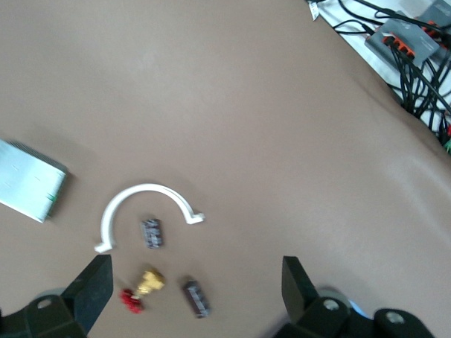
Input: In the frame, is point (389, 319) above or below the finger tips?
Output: Below.
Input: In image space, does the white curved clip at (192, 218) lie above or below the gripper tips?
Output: Above.
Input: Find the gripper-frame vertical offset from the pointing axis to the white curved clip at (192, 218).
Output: 67 mm down.
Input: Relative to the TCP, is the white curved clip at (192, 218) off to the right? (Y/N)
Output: N
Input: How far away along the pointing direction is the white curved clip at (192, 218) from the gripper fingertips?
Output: Approximately 343 mm.
